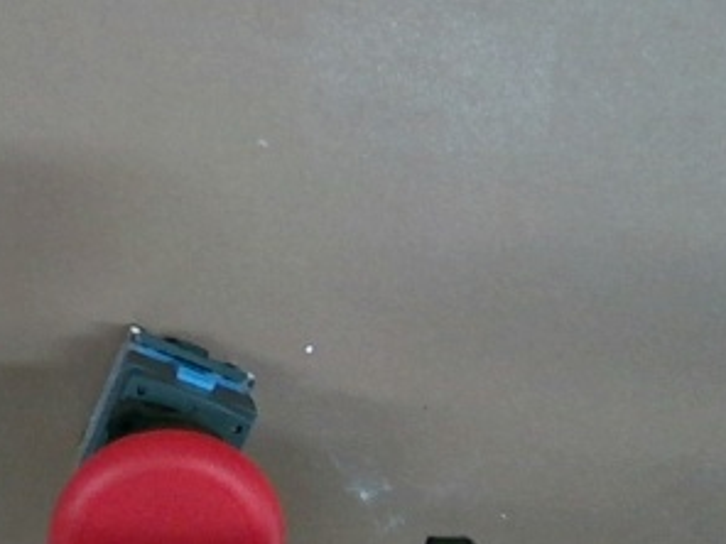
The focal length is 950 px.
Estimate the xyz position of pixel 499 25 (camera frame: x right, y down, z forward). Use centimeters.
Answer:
(3.1, -5.8, 22.7)

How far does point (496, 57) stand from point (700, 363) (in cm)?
9.3

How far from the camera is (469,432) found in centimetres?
24.4

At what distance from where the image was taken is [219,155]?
0.714 feet

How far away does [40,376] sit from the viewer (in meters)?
0.22

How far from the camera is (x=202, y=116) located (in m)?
0.21

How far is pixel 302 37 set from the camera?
0.22 meters

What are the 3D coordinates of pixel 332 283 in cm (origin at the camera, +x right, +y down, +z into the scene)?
(-0.8, 0.2, 22.9)

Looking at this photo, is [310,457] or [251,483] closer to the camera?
[251,483]

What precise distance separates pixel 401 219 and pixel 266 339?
1.69 inches

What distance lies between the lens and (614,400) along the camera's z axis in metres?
0.25

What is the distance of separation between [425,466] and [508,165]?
7.7 centimetres

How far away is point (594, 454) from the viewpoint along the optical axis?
0.25m

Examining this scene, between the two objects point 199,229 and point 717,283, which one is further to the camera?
point 717,283

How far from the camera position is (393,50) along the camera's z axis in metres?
0.22

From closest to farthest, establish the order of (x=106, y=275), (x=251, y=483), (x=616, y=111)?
1. (x=251, y=483)
2. (x=106, y=275)
3. (x=616, y=111)

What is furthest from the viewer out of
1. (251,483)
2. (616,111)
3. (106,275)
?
(616,111)

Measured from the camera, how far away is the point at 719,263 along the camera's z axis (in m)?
0.25

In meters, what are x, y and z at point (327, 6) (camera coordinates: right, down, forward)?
(-0.008, -0.061, 0.217)

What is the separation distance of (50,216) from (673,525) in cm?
17.5

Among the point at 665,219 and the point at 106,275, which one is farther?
the point at 665,219
